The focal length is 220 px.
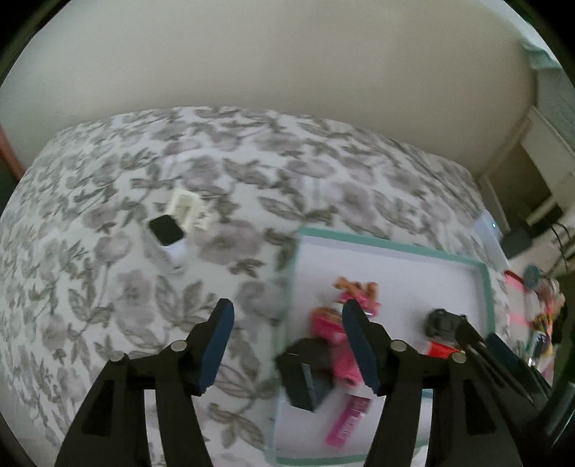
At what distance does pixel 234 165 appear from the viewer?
291 mm

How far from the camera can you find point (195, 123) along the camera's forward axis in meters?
0.34

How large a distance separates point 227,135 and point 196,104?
0.592ft

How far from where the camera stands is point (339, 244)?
241mm

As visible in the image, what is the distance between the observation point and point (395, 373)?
0.06 m

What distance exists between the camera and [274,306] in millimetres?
217

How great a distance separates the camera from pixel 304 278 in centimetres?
22.9

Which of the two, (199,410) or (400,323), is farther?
(400,323)

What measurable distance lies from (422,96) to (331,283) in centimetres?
43.8

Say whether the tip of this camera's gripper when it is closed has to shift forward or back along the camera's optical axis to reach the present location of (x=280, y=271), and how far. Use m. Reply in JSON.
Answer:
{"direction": "forward", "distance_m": 0.103}

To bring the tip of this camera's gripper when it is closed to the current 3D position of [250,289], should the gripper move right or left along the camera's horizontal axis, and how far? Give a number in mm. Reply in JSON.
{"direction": "left", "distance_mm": 37}

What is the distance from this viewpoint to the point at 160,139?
317 millimetres

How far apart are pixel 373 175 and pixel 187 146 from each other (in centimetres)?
30.3

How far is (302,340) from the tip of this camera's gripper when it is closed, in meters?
0.07

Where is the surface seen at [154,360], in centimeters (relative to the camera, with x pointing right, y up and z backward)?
(-5.0, -4.3, -6.4)

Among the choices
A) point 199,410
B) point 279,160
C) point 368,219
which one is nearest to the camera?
point 199,410

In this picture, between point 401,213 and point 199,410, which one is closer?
point 199,410

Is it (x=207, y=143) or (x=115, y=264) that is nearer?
(x=115, y=264)

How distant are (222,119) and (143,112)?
0.23m

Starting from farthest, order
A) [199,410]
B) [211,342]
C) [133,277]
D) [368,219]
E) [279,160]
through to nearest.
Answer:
[279,160]
[368,219]
[133,277]
[199,410]
[211,342]

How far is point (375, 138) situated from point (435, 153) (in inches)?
8.07

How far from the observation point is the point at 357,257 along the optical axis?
246 millimetres

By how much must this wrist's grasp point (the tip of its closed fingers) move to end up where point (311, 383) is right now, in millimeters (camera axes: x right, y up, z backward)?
(19, -66, -10)

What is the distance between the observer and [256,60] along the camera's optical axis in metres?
0.31

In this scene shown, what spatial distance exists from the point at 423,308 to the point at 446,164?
0.36 m

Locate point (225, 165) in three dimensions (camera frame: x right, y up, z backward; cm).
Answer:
(-8.6, 11.6, -29.0)

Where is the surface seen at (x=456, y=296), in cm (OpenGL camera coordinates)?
(23.7, -6.9, -23.6)
